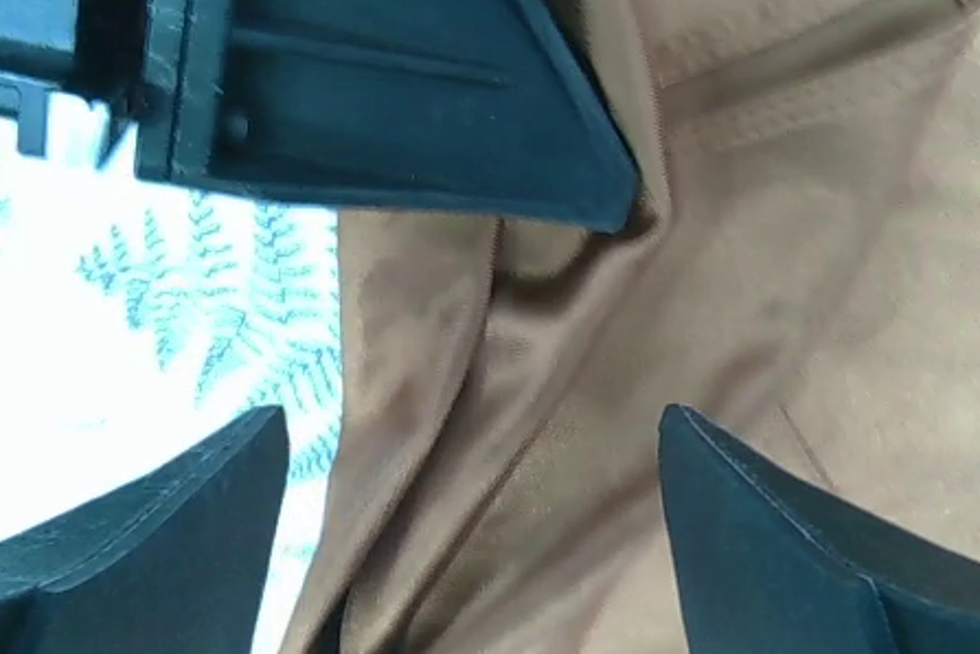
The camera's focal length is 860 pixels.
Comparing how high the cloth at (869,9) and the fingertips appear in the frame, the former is higher.
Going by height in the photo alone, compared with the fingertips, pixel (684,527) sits lower.
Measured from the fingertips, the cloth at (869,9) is 10.7 centimetres away.
